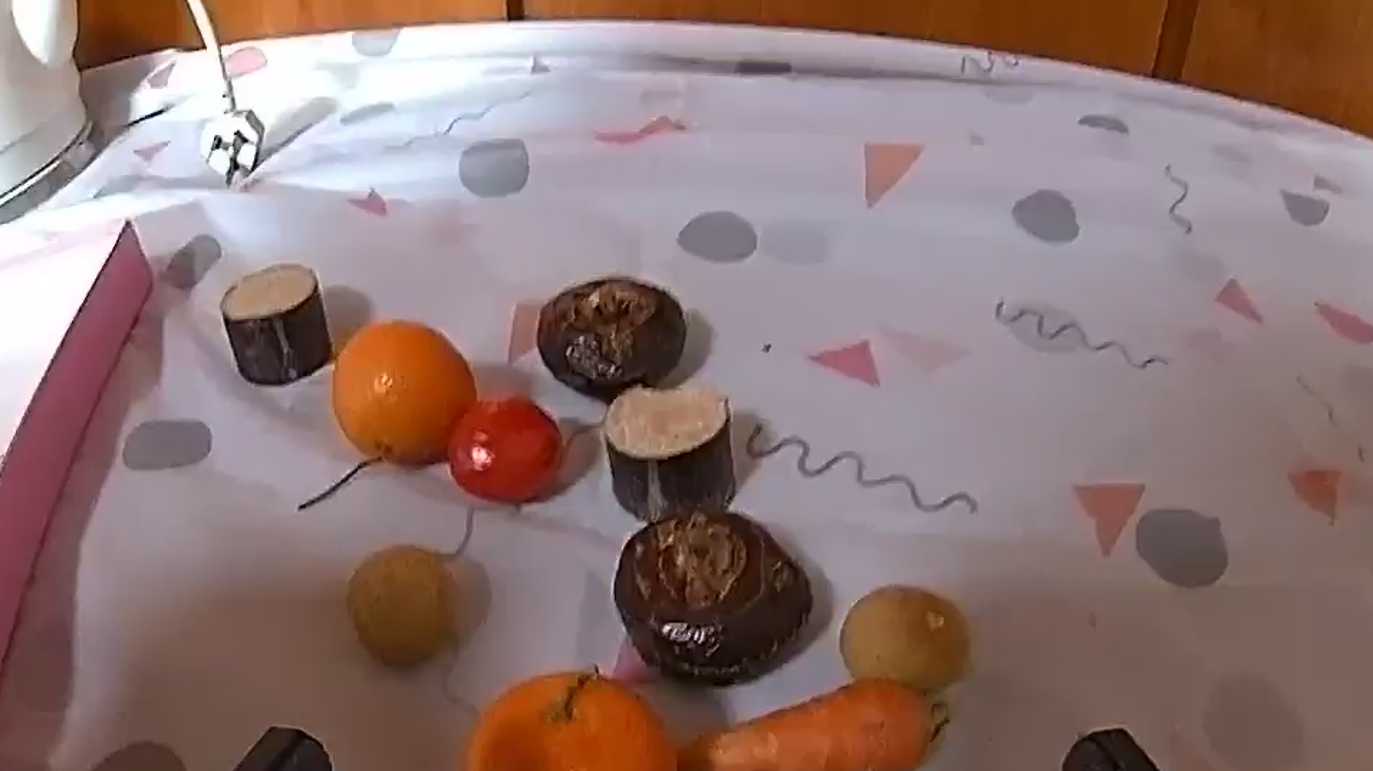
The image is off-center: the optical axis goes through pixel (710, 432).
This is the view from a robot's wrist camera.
### With axes x right, y down, z forward, give the vector in centimeters that goes from the camera to the small carrot.
[3.5, 5.1, 16.9]

